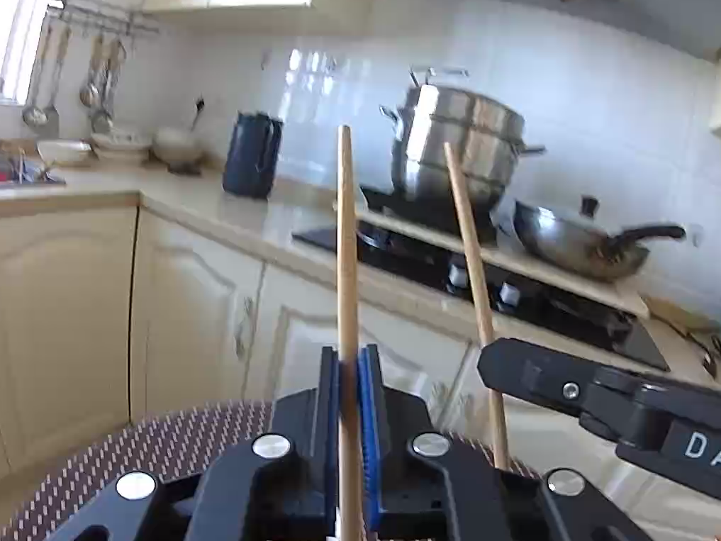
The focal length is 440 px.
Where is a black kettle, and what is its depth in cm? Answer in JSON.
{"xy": [255, 141], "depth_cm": 105.7}
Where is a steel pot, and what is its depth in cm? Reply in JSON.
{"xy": [554, 237], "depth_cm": 71.4}
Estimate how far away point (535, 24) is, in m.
0.961
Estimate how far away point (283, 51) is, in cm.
128.3
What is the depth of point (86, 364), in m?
0.887
